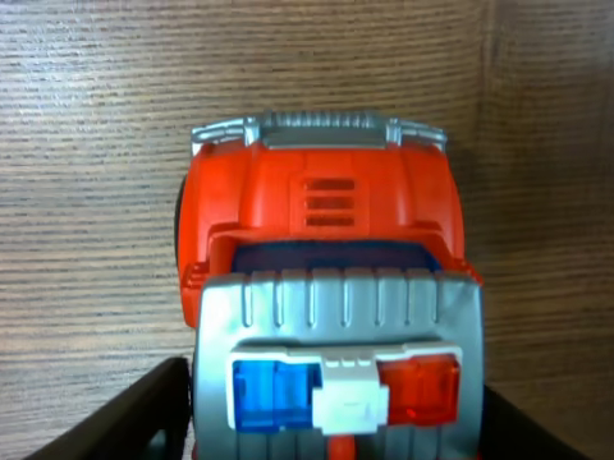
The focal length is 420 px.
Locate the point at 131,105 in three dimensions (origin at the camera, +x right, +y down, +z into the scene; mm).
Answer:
(-46, -32, 108)

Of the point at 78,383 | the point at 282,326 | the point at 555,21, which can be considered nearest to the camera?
the point at 282,326

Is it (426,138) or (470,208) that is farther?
(470,208)

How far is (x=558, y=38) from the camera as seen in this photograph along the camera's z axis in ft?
0.35

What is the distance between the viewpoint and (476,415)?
6.2 cm

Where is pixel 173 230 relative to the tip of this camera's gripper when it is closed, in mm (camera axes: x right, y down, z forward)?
(-38, -34, 23)

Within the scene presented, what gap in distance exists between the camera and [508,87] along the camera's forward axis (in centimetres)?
11.1

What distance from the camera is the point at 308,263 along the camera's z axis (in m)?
0.07

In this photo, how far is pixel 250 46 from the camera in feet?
0.35

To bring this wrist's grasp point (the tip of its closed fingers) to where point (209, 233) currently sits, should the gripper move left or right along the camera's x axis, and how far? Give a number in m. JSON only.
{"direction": "left", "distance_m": 0.017}

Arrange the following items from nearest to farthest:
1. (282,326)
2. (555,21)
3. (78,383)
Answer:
(282,326), (555,21), (78,383)

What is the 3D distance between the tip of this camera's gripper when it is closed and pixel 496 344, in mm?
71

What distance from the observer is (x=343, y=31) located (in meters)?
0.11

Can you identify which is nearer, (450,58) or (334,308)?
(334,308)

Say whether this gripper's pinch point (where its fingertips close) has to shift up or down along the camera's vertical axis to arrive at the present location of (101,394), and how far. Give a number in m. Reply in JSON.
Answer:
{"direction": "down", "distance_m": 0.018}

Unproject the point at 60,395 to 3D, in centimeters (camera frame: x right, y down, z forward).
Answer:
(-7.7, 5.2, 13.1)

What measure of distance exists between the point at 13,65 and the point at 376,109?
0.09m

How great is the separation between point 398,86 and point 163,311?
0.09m

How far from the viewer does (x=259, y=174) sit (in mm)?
71

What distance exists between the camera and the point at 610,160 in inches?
4.63

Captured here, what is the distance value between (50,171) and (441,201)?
0.331 feet

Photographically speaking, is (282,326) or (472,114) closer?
(282,326)

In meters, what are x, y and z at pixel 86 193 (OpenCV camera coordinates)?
(-0.060, -0.010, 0.114)

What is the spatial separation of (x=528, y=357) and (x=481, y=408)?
85 mm

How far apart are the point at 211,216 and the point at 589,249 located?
0.12 metres

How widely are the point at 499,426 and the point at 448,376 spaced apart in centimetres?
1.4

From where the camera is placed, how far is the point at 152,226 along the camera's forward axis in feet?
0.39
